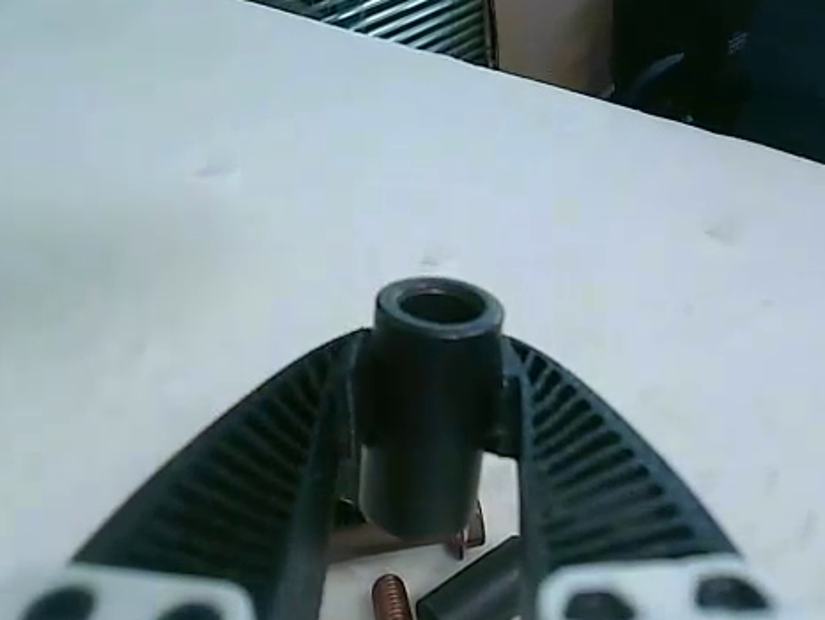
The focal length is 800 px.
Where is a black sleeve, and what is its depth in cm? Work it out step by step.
Position in the image: (436, 411)
Opposite edges: (412, 538), (443, 278)
Size in the image = sqrt((443 - 412)^2 + (538 - 278)^2) = 262 px
Real size: about 4.3 cm
Depth = focal length * real size / size in the image = 800 * 4.3 / 262 = 13.1 cm
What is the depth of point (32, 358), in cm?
30.0
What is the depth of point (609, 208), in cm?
38.8
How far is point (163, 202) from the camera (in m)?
0.386
